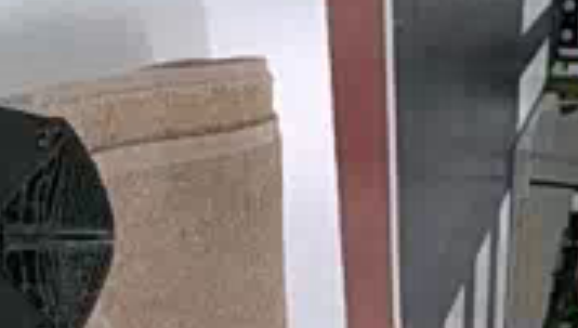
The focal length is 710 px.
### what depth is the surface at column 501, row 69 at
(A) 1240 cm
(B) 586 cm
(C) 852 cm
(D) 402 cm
B

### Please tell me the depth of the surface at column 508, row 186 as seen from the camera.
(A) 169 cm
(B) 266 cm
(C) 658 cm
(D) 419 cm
C

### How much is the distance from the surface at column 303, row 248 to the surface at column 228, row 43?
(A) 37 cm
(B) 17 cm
B

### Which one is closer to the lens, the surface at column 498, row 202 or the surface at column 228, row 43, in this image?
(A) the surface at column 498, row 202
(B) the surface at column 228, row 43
B

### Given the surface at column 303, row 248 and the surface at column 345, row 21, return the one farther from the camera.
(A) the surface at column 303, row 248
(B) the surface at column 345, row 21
B

